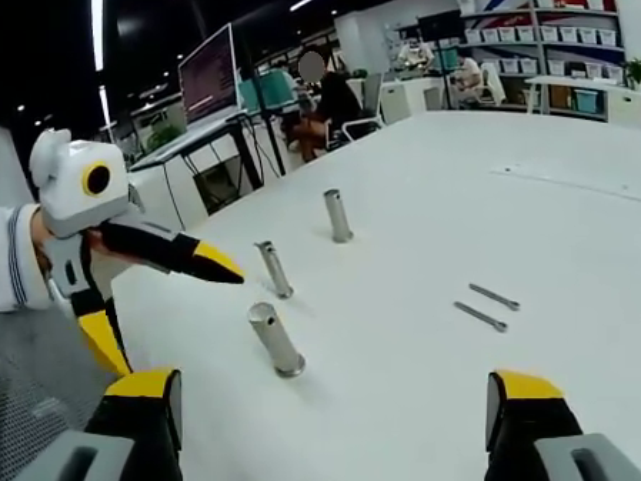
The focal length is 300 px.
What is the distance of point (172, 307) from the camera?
343 millimetres

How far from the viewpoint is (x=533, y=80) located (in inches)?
77.61

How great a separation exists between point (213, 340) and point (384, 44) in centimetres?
607.8

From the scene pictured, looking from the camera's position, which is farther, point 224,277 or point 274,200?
point 274,200

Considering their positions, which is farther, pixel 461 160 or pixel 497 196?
pixel 461 160

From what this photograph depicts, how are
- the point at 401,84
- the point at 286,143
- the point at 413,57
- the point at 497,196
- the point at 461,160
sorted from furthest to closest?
the point at 413,57 > the point at 401,84 > the point at 286,143 > the point at 461,160 > the point at 497,196

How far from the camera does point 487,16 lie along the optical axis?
3283 millimetres

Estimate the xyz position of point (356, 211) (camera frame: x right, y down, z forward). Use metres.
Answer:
(0.052, -0.041, 0.436)

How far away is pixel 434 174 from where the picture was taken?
487mm

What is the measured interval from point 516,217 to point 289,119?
2.21m

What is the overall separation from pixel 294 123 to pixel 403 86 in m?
1.52

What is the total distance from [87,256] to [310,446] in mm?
213

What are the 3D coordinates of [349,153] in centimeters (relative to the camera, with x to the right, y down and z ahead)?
(7.2, -22.0, 74.3)

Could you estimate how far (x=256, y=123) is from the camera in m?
2.03

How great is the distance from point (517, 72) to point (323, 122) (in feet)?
12.37

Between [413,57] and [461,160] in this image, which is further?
[413,57]

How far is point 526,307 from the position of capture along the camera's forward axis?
20.3 cm

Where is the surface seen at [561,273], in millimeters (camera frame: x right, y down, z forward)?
(224, 30, 215)

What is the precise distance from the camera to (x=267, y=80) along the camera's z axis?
5.578 ft

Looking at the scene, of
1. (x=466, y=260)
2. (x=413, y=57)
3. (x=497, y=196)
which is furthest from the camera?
(x=413, y=57)

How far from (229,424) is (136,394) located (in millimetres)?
106

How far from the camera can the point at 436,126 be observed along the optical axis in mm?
806

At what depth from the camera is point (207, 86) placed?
2.338 ft
